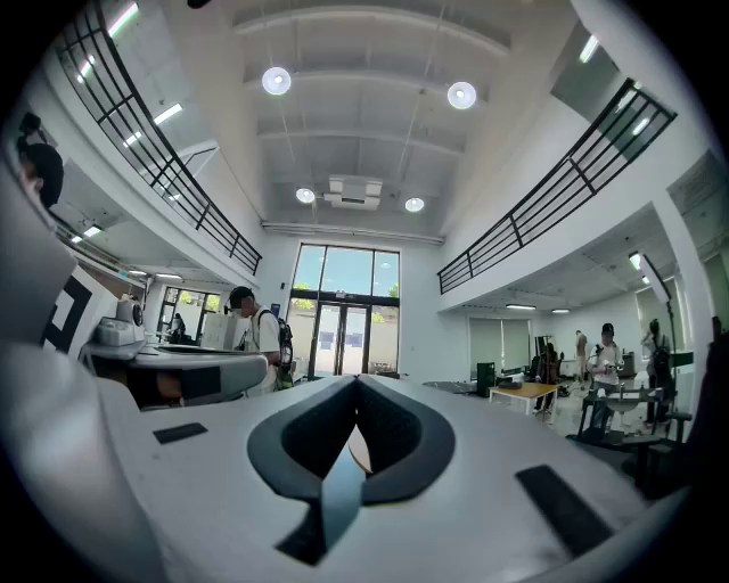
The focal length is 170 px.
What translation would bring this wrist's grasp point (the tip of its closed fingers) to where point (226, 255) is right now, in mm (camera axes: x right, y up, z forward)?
(-3144, 951, 3257)

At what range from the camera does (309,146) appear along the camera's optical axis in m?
3.462

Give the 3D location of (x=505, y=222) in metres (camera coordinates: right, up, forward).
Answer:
(2.681, 1.331, 2.511)

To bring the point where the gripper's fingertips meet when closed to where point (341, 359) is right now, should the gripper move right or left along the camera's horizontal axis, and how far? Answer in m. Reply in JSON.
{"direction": "left", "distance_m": 0.554}

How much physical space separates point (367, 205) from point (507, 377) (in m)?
6.753

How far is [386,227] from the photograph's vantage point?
5.294 metres

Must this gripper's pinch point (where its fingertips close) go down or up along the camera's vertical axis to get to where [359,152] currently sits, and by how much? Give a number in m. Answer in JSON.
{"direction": "up", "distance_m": 3.614}

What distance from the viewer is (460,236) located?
4086mm

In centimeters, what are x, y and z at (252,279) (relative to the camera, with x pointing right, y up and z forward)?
(-310.8, 41.4, 442.9)

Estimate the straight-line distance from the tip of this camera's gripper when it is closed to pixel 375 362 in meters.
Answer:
4.952

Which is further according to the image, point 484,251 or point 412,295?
point 412,295

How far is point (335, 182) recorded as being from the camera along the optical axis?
149.17 inches

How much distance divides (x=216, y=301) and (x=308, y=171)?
495.9cm

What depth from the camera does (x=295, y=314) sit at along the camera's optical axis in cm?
486.2

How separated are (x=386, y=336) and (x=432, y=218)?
423.9 cm

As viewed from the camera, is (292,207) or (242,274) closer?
(242,274)

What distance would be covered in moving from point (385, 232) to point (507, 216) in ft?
10.736

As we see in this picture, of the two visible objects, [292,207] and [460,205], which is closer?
[460,205]

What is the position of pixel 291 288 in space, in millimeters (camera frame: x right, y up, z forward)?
(-2103, 160, 4944)

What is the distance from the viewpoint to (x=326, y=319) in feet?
16.103

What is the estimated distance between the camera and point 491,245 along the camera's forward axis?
116.09 inches

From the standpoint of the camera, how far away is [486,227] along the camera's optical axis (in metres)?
3.060

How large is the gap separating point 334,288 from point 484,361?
17.531 feet

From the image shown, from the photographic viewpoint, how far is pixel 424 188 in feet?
14.512

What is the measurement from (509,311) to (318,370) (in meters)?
6.843
